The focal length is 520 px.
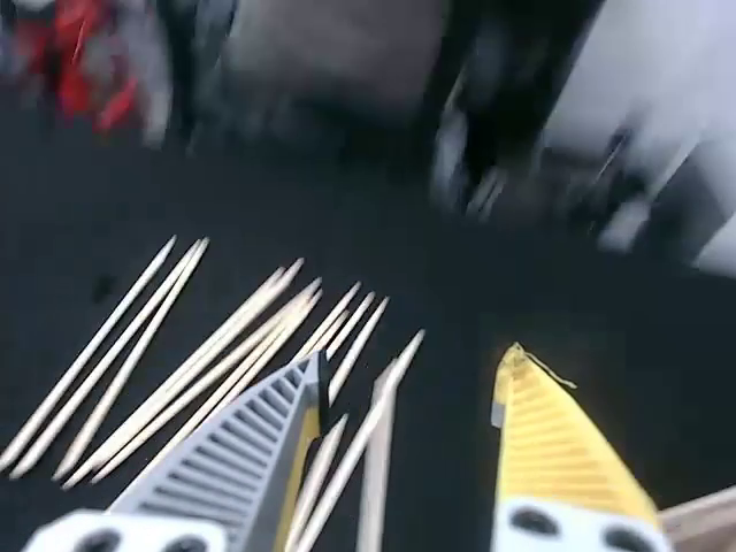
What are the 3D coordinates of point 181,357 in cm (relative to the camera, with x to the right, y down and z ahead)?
(-11.6, 5.8, 34.8)

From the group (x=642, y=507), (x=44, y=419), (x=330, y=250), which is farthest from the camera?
(x=330, y=250)

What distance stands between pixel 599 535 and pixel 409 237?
13.90 inches

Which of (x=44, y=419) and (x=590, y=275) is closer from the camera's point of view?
(x=44, y=419)

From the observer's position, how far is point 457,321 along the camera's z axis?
378mm

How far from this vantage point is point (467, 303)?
388 mm

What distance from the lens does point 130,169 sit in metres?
0.433

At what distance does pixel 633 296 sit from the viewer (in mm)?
407

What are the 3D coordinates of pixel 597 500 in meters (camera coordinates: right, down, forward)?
(0.037, 0.035, 0.080)

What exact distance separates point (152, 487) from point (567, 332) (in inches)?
13.90

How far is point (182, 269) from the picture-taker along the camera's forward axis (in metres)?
0.387

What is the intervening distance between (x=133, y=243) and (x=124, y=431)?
0.143 meters

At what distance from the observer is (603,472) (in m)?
0.086

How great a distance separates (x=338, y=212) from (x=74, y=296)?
20.3cm

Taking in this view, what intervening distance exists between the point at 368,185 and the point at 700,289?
0.279m

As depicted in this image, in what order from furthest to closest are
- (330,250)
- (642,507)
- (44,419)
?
1. (330,250)
2. (44,419)
3. (642,507)

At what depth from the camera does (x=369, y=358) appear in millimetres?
358

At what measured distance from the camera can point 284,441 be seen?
9.7 cm

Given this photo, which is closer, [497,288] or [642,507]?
[642,507]

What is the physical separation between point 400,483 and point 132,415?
0.552 feet

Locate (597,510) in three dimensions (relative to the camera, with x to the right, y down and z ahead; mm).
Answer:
(36, 36, 78)

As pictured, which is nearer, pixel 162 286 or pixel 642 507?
pixel 642 507

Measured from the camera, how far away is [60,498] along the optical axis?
29.0 centimetres
